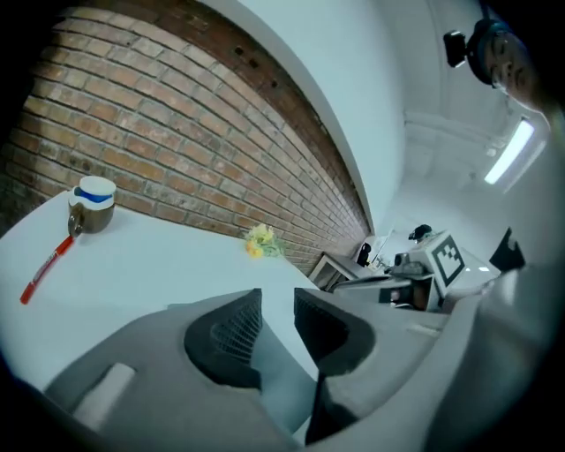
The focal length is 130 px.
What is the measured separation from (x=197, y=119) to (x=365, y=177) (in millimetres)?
1136

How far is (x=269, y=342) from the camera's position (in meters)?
0.18

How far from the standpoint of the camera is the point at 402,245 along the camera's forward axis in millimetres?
2890

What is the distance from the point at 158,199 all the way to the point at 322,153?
845 mm

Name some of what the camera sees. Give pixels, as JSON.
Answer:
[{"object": "cup", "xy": [93, 206]}, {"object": "notebook", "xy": [278, 372]}]

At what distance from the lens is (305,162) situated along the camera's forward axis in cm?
68.9

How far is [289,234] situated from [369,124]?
0.93 meters

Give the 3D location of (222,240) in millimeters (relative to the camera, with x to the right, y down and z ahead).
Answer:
(-189, 58, 433)

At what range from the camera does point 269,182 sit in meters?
0.61

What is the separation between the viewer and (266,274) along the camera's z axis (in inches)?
15.18

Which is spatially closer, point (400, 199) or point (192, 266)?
point (192, 266)

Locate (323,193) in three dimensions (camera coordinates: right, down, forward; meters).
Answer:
(0.320, -0.212, 0.915)

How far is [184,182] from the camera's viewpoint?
40.3 centimetres

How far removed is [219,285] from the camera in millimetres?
249

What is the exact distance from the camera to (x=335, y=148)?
78.2cm

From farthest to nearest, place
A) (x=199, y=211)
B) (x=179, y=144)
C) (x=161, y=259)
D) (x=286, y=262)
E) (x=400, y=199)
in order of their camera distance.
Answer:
1. (x=400, y=199)
2. (x=286, y=262)
3. (x=199, y=211)
4. (x=179, y=144)
5. (x=161, y=259)

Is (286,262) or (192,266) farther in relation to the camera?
(286,262)

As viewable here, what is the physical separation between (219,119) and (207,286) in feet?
1.67
